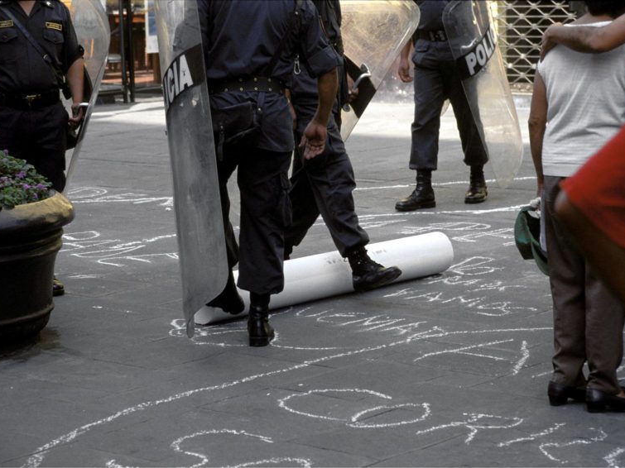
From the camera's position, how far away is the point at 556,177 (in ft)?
24.2

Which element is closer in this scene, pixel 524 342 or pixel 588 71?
pixel 588 71

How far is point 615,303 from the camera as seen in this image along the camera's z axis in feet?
23.8

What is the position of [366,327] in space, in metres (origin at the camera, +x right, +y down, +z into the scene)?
(0.24, 0.41, 9.66)

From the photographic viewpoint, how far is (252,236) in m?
9.19

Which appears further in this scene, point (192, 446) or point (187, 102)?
point (187, 102)

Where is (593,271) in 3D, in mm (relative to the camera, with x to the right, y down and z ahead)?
(485, 65, 3759)

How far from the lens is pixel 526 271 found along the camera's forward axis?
11.5 metres

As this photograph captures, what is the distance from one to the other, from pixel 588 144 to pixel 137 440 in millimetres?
1789

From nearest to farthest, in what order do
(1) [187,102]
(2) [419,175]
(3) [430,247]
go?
(1) [187,102]
(3) [430,247]
(2) [419,175]

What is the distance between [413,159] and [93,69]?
4.09m

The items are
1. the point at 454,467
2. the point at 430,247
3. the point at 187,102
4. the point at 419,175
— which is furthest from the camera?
the point at 419,175

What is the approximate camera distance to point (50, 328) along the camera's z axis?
9.78 m

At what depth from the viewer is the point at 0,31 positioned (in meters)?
10.4

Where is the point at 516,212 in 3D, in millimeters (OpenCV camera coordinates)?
(1388, -143, 14811)

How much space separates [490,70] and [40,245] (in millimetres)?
6504

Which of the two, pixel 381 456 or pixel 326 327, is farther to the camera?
pixel 326 327

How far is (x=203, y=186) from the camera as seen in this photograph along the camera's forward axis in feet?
28.7

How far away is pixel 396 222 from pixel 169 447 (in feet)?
25.1

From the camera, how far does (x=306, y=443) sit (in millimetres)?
6870

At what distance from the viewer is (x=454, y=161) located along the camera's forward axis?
1966cm

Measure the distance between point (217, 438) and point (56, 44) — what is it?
418 cm

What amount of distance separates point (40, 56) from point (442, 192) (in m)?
6.62
